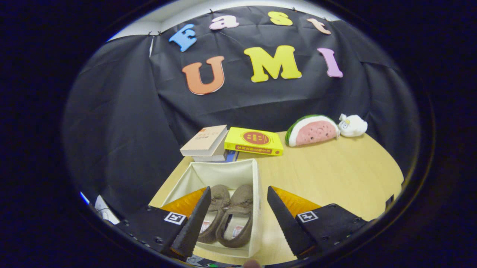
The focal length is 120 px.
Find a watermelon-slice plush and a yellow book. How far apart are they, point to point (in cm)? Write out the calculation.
Watermelon-slice plush: at (315, 128), depth ≈ 51.6 cm
Yellow book: at (250, 140), depth ≈ 54.6 cm
Gap in the image plane ≈ 33.0 cm
Depth gap = 54.6 − 51.6 = 3.0 cm
Distance = √(gap in the image plane² + depth gap²) = √(33.0² + 3.0²) = 33.1 cm
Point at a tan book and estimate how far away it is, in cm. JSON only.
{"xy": [202, 144], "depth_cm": 54.5}
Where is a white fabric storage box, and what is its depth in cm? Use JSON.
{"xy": [232, 174], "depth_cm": 30.9}
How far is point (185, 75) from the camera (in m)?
0.743
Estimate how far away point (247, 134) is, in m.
0.599
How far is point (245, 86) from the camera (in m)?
0.758
